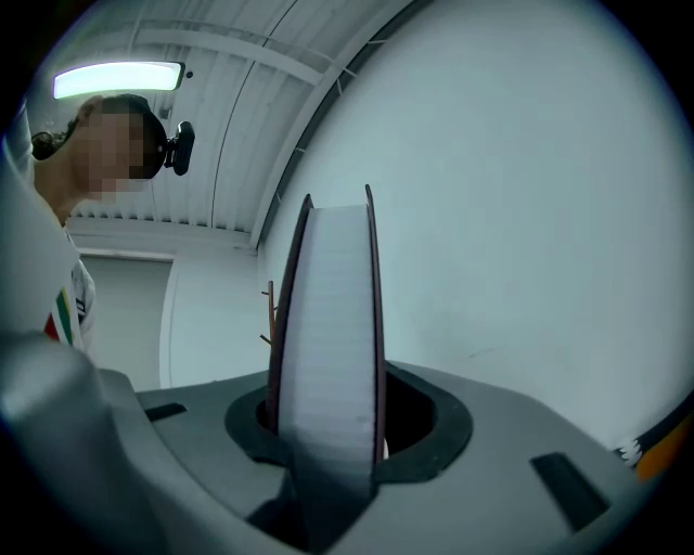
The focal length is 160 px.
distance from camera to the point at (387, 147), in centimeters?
55 centimeters
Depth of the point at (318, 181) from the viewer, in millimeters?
960 millimeters
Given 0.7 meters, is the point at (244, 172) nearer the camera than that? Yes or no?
no
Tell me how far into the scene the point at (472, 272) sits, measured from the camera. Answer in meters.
0.34 meters
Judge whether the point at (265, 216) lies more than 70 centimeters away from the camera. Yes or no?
yes
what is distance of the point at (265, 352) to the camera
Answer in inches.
58 inches
